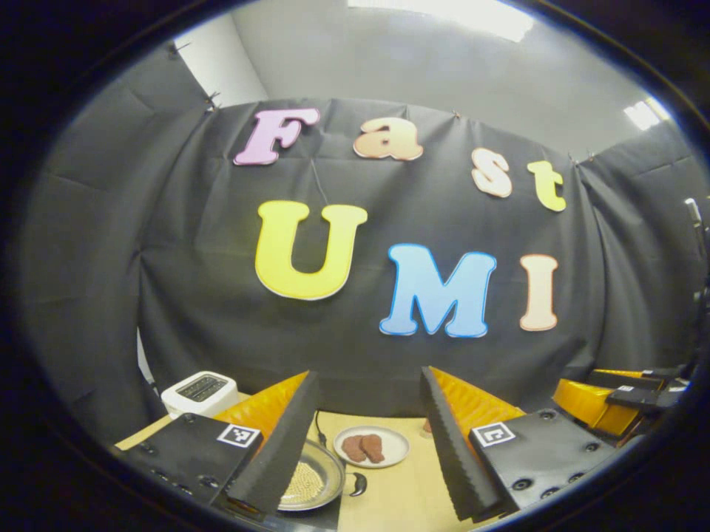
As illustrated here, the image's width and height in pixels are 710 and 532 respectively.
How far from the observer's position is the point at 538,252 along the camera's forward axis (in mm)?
688

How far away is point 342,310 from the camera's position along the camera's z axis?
68.2 cm

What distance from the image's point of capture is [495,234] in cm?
70.7

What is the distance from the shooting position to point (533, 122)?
0.928 m

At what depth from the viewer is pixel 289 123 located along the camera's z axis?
2.674 ft

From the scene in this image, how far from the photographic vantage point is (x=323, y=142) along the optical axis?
783 millimetres

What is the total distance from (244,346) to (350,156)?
2.725 feet

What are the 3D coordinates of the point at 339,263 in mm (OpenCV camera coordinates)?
(-45, -9, 691)

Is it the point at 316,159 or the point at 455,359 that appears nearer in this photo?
the point at 455,359

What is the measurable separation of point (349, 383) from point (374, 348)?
0.166 m

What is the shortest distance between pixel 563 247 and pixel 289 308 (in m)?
1.073

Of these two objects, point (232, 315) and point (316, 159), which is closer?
point (232, 315)

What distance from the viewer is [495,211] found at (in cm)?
72.1

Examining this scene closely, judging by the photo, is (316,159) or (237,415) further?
(316,159)

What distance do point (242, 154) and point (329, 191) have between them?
0.436 m

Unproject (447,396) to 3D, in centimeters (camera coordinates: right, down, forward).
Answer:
(4.6, 7.6, 9.6)

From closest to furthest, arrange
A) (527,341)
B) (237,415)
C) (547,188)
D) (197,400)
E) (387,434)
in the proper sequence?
1. (237,415)
2. (197,400)
3. (387,434)
4. (527,341)
5. (547,188)

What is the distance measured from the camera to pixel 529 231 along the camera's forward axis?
70.4 centimetres

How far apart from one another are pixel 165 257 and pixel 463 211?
1103mm

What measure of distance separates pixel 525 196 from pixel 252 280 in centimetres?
107.3

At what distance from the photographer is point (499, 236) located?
0.705 m

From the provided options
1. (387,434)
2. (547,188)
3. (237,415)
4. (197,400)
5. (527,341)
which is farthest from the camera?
(547,188)

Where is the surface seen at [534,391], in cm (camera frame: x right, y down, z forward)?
(73.2, 59.0, 62.3)
